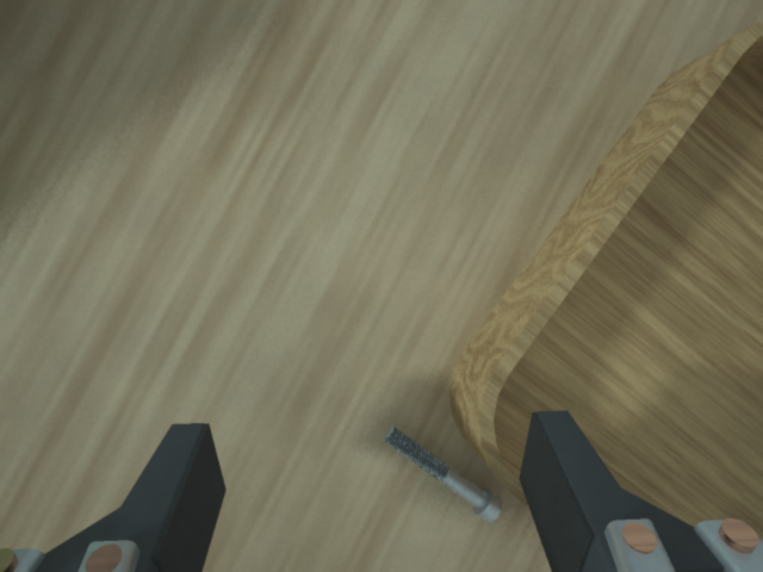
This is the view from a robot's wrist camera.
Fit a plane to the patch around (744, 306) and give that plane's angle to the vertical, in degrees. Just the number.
90
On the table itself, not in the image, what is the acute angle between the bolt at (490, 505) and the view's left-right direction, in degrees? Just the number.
37
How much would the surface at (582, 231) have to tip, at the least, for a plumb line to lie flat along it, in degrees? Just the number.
0
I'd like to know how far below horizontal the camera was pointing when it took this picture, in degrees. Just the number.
84
